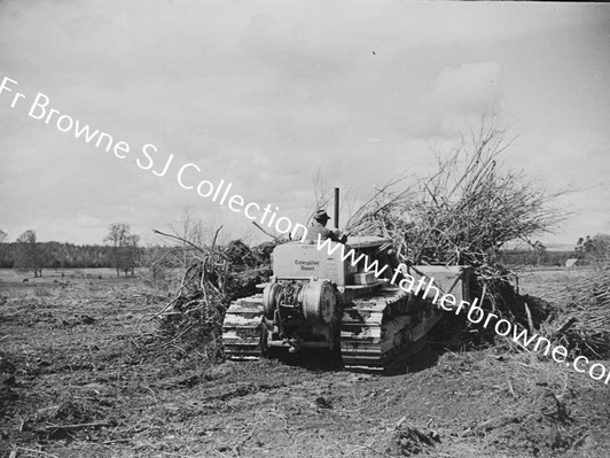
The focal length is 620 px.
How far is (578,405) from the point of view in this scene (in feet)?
21.5

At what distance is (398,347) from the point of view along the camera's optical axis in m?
9.79

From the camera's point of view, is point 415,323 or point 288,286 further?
point 415,323

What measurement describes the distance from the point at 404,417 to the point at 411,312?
4107 mm

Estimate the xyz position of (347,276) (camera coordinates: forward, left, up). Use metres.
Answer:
(9.55, -0.66, -0.73)

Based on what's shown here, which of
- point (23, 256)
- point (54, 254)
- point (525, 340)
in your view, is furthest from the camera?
point (54, 254)

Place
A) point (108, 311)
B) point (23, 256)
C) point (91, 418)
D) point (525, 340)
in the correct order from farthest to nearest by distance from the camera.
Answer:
point (23, 256) → point (108, 311) → point (525, 340) → point (91, 418)

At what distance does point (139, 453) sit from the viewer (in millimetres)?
5612

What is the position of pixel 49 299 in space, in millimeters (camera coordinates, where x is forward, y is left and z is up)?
(19720, 8143, -2233)

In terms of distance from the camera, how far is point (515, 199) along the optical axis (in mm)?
11921

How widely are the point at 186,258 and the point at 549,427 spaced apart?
7781 mm

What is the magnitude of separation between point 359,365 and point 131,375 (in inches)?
128

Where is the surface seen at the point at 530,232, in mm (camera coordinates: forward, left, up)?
(12040, -4378, -67)

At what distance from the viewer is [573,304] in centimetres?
1029

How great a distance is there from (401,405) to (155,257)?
7606 millimetres

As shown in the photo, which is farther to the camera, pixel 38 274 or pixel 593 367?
pixel 38 274

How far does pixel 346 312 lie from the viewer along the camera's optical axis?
890 cm

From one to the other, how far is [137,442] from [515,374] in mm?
4866

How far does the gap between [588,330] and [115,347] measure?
771 centimetres

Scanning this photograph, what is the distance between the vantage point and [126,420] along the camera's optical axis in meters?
6.61

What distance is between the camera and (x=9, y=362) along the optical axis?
896 centimetres

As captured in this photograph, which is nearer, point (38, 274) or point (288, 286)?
point (288, 286)

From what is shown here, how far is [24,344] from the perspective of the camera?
36.1 ft
